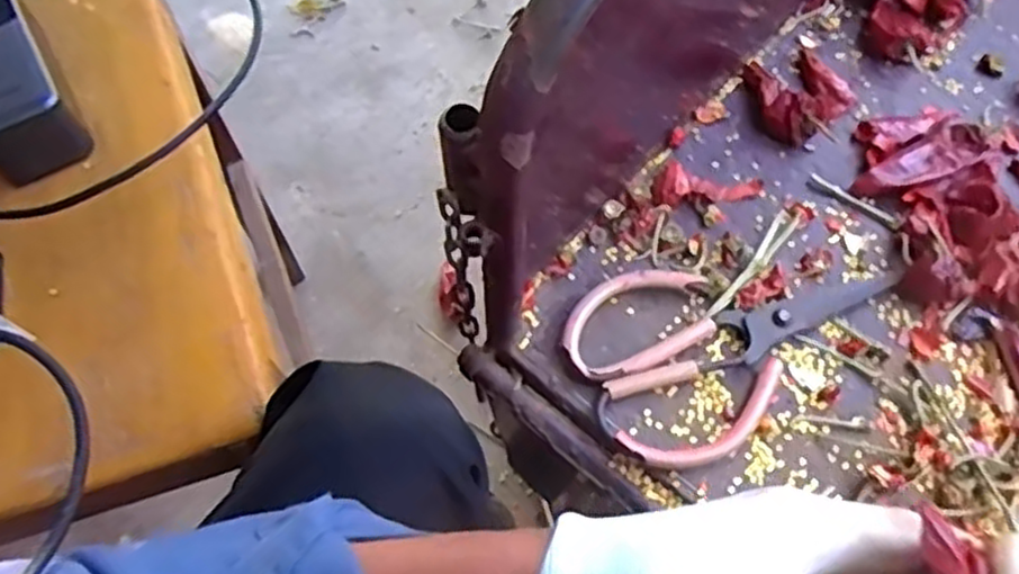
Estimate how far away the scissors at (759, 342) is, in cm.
44.6
